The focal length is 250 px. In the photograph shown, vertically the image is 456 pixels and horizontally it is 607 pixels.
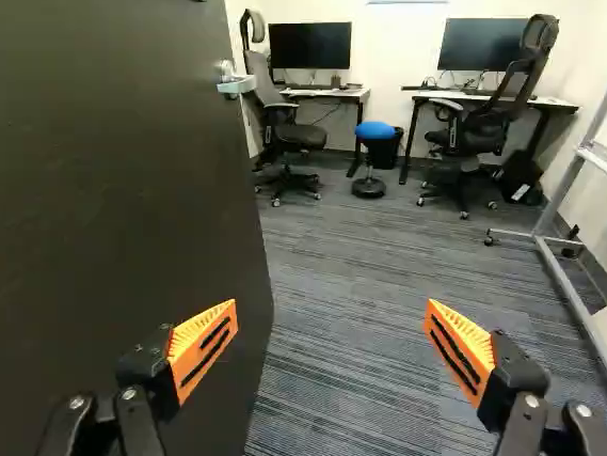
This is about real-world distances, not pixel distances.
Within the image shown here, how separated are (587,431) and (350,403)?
102.2cm

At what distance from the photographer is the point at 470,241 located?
1.676m

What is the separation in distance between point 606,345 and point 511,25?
235.1cm

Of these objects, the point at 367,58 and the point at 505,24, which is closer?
the point at 505,24

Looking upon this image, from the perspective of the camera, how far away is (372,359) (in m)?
1.037

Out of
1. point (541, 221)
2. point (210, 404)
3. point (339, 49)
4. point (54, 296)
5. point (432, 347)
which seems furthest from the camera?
point (339, 49)

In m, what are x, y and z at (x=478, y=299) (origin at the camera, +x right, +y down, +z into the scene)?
(0.940, 0.382, 1.265)

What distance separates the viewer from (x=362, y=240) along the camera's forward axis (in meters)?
1.752

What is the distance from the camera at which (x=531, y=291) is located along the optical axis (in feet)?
4.209

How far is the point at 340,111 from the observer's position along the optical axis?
297.3 centimetres

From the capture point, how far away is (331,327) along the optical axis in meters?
1.187

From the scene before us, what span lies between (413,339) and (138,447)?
49.03 inches

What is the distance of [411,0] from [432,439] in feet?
10.591

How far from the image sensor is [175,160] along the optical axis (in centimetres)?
45.5

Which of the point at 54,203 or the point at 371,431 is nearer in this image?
the point at 54,203

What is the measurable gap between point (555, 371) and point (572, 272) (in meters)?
0.794

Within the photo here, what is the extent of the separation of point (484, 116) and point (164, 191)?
6.485ft

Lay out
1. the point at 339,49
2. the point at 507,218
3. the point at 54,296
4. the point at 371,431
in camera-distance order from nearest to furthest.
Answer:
the point at 54,296
the point at 371,431
the point at 507,218
the point at 339,49

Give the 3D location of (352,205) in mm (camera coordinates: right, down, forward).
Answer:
(426, -193, 2183)

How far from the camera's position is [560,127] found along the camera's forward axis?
1.970 metres

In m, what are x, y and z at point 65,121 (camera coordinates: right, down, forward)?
(-0.237, -0.106, 0.276)

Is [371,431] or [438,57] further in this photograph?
[438,57]

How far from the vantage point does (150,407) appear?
0.325ft
